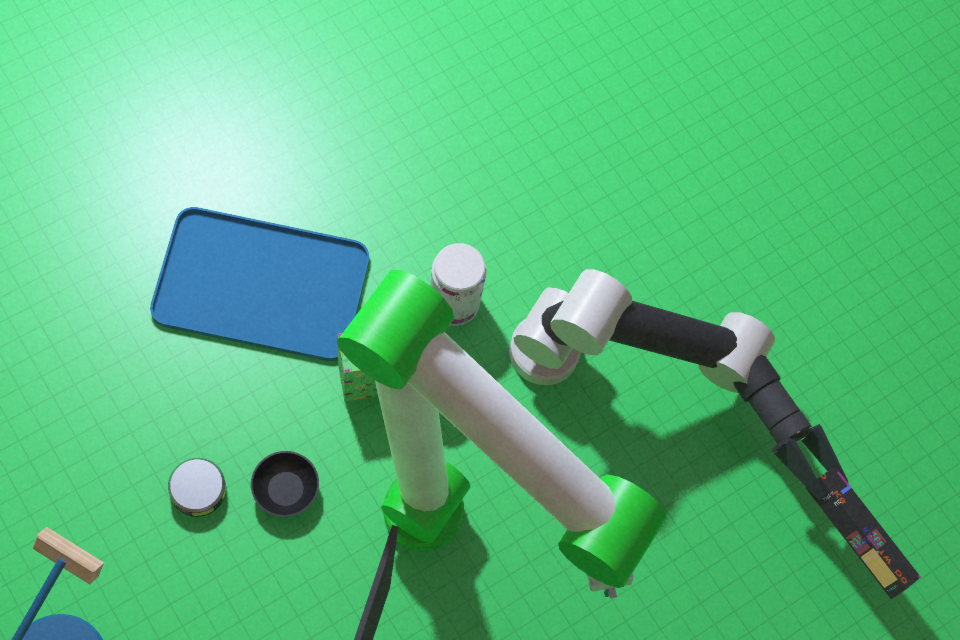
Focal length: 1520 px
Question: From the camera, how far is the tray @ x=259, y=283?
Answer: 2.45 m.

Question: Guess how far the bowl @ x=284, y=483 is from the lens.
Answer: 2.33 m.

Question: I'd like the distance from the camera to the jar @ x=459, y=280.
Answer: 2.32 m.

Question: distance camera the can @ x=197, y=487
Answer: 2.29 m.

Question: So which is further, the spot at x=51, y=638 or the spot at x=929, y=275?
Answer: The spot at x=929, y=275.

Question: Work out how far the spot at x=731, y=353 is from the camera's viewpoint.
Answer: 2.31 m.

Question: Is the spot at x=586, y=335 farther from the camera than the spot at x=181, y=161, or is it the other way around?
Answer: The spot at x=181, y=161.

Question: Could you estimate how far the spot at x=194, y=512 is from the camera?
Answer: 2.28 m.

